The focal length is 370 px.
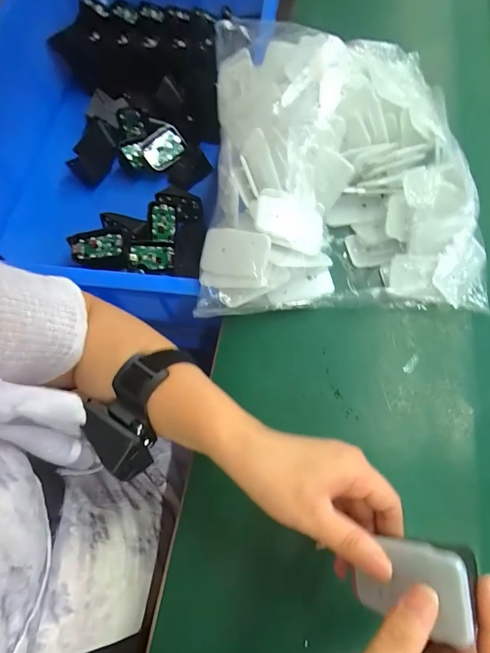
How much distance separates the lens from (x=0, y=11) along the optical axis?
0.61 meters

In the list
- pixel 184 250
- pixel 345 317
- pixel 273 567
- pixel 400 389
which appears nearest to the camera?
pixel 273 567

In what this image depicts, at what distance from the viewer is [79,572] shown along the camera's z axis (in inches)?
11.13

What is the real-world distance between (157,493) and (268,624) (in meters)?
0.19

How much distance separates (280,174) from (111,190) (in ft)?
1.05

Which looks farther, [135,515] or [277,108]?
[277,108]

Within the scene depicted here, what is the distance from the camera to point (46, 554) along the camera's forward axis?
0.23 metres

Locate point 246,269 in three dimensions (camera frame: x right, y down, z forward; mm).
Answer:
(4, -52, 359)

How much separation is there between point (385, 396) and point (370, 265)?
0.15 meters

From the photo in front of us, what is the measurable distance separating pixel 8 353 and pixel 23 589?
0.444ft

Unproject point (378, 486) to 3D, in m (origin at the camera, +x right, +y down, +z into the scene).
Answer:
(0.085, 0.101, 0.214)

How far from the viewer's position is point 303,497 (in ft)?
0.67

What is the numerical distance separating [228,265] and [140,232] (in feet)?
0.79

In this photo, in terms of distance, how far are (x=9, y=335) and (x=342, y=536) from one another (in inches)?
9.25

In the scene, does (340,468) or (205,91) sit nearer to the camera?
(340,468)

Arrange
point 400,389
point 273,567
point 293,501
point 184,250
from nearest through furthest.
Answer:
point 293,501 < point 273,567 < point 400,389 < point 184,250

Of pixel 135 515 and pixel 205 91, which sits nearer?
pixel 135 515

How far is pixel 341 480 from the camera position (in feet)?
0.69

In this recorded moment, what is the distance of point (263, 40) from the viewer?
0.45 metres

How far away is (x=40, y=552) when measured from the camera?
219 mm

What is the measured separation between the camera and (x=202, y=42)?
0.63 metres

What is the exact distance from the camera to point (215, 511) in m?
0.29

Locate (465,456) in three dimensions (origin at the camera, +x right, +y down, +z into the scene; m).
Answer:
(0.196, 0.116, 0.295)
